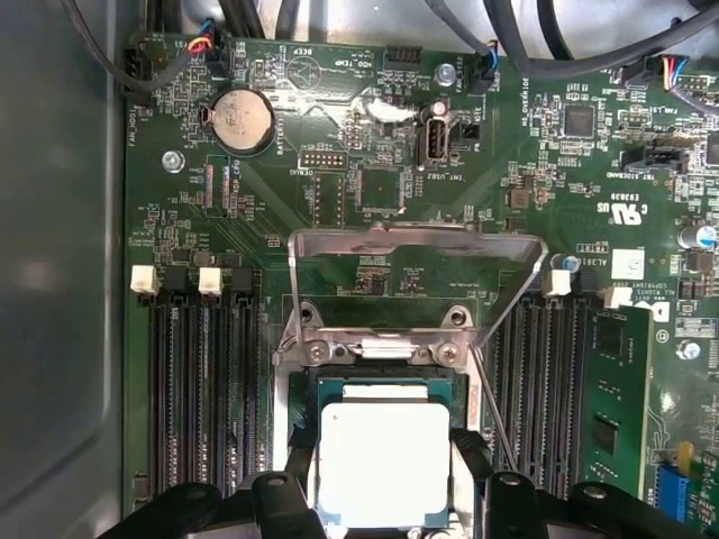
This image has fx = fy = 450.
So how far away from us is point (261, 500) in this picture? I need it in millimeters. The depth is 99 mm.
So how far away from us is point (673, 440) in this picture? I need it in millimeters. The depth is 175 mm.
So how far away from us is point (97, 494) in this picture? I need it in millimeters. The depth is 144 mm.
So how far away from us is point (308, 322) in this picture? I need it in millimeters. The depth is 160 mm.
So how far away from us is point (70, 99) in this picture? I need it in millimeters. The depth is 123 mm.
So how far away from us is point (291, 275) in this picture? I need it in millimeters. The depth is 160 mm.
